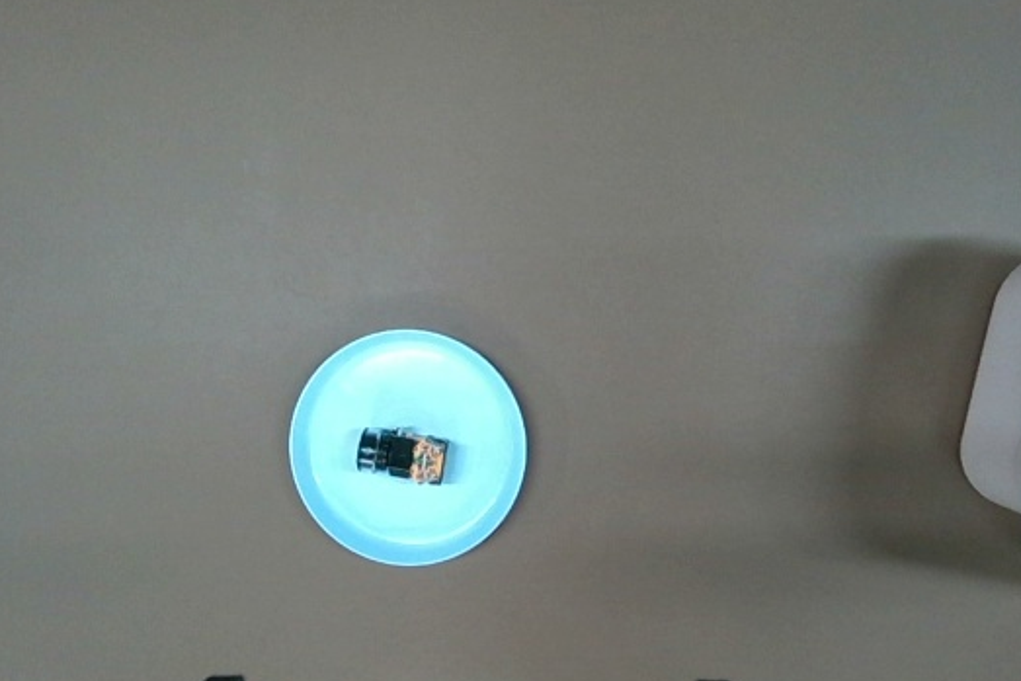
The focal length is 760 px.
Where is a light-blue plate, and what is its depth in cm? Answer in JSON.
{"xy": [418, 379], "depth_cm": 60.0}
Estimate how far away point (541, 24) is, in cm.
57.2
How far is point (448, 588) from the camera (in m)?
0.621
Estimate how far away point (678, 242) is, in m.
0.586
